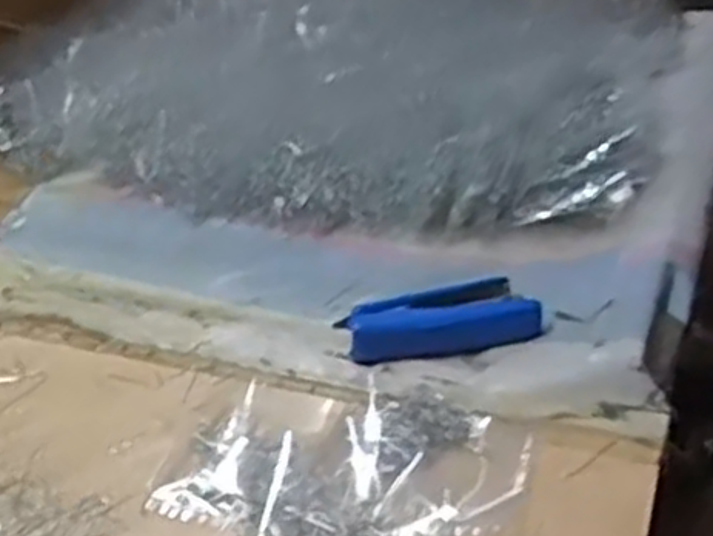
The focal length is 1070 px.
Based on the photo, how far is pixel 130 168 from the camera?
69.8 centimetres

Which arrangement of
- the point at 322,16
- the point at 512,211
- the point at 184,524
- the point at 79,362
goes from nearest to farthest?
the point at 184,524 < the point at 79,362 < the point at 512,211 < the point at 322,16

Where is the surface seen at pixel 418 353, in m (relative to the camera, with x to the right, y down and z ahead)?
(0.031, 0.045, 0.563)

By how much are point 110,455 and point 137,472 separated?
0.075ft

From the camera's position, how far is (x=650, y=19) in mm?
816

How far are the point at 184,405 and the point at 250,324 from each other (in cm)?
8.0

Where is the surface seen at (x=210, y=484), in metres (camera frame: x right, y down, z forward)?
(-0.068, 0.100, 0.487)

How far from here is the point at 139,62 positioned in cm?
73.8

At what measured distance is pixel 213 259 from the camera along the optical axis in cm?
65.0

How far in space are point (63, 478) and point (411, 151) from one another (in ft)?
0.981

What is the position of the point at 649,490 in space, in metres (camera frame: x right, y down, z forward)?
(0.128, 0.099, 0.488)

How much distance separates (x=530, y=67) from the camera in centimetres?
72.7

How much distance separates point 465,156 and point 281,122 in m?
0.120

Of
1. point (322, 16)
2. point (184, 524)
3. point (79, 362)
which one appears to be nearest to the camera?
point (184, 524)

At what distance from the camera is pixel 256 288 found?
63.3 centimetres

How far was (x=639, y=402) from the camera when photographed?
1.751 feet

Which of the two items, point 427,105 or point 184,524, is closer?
point 184,524

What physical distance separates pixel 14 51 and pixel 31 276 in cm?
20.7

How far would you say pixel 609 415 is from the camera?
0.528 m

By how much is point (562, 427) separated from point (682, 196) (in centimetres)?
20.7

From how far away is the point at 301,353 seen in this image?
0.571m

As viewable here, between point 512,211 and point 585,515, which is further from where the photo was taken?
point 512,211

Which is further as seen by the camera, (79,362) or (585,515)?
(79,362)
